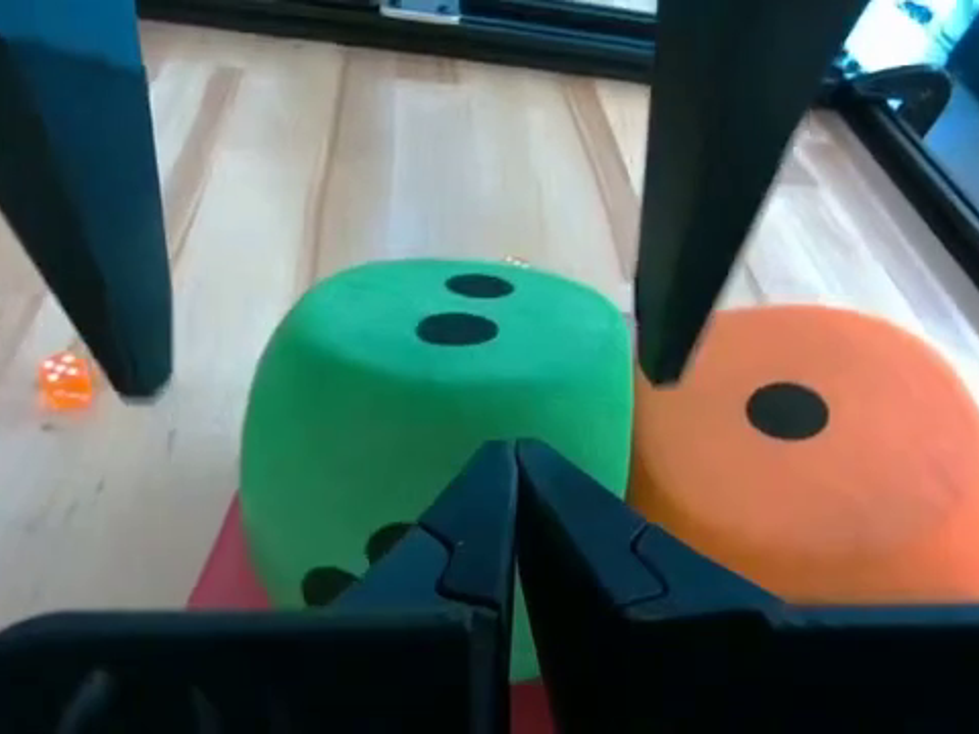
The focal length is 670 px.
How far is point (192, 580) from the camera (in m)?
0.193
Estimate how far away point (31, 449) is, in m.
0.212
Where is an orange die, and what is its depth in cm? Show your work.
Location: (62, 376)
Opposite edges: (65, 353), (65, 408)
Span in the image = 408 − 353 = 55 px
True span ≈ 1.9 cm
Distance = focal length × true span ÷ span in the image = 670 × 1.9 ÷ 55 = 23.1 cm
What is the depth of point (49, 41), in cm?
8.7
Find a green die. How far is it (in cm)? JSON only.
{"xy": [437, 355], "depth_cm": 12.7}
